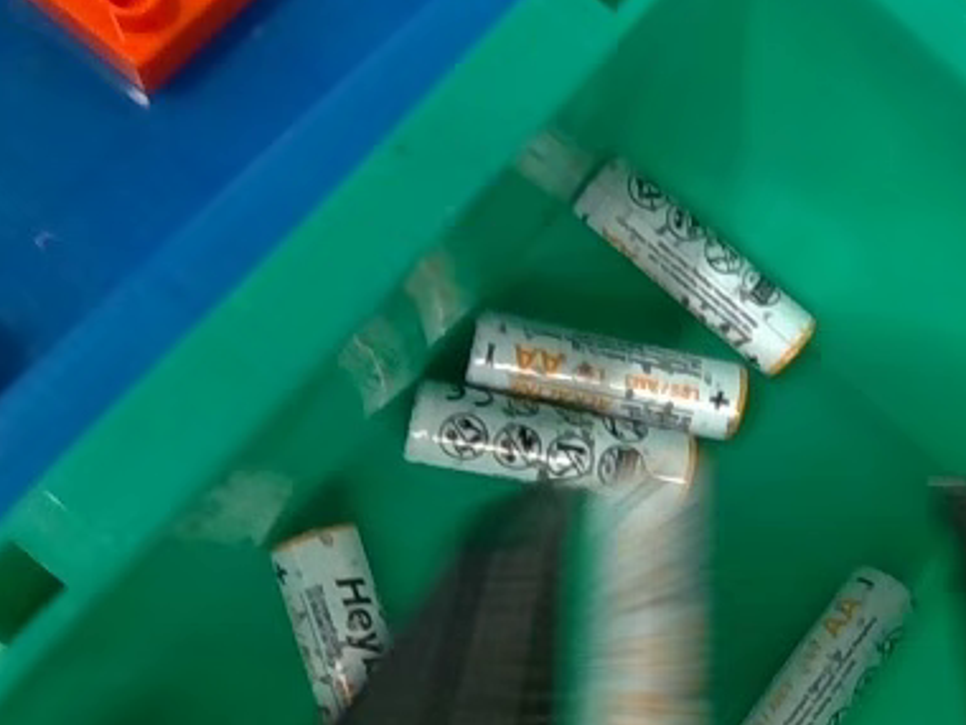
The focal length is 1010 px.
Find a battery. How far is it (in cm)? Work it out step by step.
Pixel: (705, 276)
Edge pixels: (672, 293), (718, 239)
Span in pixels = sqrt((718 - 672)^2 + (293 - 239)^2) = 71 px
Actual span ≈ 1.3 cm
Depth = focal length * actual span / span in pixels = 1010 * 1.3 / 71 = 18.5 cm
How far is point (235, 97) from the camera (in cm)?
17.4
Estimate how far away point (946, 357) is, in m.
0.174
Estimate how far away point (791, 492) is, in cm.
19.3
